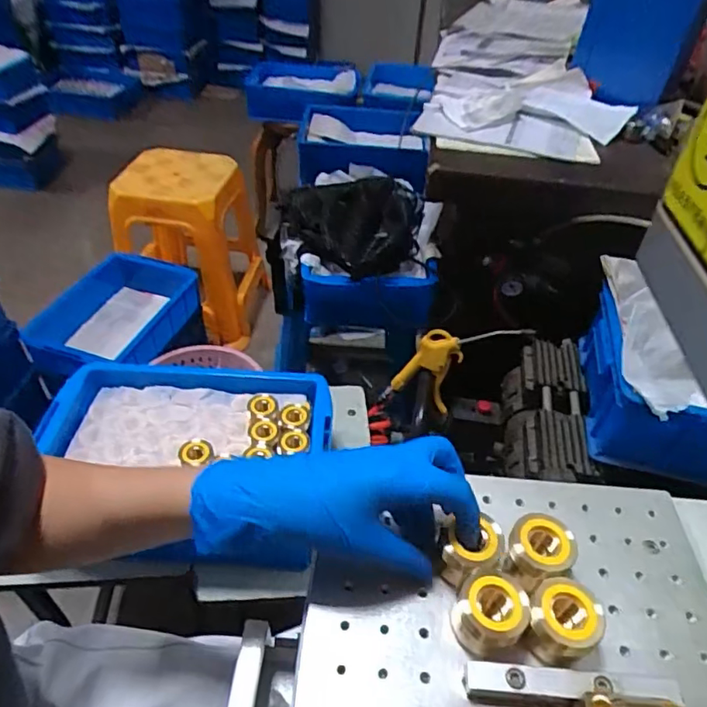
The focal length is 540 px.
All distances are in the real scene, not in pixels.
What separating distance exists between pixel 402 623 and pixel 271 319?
143.0 centimetres

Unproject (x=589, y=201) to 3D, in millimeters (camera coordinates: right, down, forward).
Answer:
(342, -221, 780)

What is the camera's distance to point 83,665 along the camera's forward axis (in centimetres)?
45.9

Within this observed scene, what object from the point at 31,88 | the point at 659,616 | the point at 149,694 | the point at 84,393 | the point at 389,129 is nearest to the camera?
the point at 659,616

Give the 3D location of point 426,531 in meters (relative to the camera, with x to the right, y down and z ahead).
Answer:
(0.052, 0.127, 0.384)

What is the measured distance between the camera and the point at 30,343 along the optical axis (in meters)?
1.092

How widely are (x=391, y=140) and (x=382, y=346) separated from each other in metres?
0.597

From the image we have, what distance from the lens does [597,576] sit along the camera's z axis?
1.213 ft

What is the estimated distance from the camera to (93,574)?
64.6cm

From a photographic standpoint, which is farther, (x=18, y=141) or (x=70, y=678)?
(x=18, y=141)

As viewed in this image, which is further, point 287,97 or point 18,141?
point 18,141

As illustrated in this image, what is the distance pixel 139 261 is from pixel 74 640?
103.8 centimetres

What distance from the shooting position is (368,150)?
4.343 ft

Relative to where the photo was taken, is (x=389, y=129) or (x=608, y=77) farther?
(x=389, y=129)

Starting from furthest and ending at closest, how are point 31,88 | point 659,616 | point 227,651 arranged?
1. point 31,88
2. point 227,651
3. point 659,616

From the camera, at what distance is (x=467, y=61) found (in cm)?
113.2

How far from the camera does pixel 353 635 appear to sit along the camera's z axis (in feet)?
1.101

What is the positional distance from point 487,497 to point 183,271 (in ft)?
3.635

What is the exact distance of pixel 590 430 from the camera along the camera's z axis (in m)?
0.728

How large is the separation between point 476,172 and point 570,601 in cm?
66.1

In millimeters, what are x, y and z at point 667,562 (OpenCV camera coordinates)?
(221, 147, 379)

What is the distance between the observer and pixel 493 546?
0.342m

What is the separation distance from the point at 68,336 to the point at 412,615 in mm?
1245
